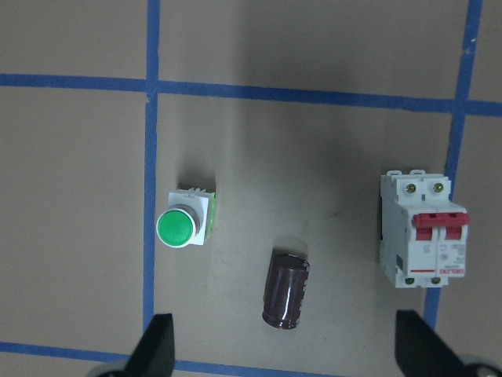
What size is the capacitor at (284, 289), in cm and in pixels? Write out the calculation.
True size ≈ 5.6 cm
Edges: (277, 327), (292, 254)
Size in the image = √((292 - 277)² + (327 - 254)²) = 75 px
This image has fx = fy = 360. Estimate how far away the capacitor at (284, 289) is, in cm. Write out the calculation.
Distance = focal length × true size / size in the image = 360 × 5.6 / 75 = 26.9 cm
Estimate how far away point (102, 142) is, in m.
0.295
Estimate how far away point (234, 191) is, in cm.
29.3
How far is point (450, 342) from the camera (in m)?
0.299
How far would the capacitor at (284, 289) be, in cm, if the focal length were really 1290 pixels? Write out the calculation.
Distance = focal length × true size / size in the image = 1290 × 5.6 / 75 = 96.3 cm
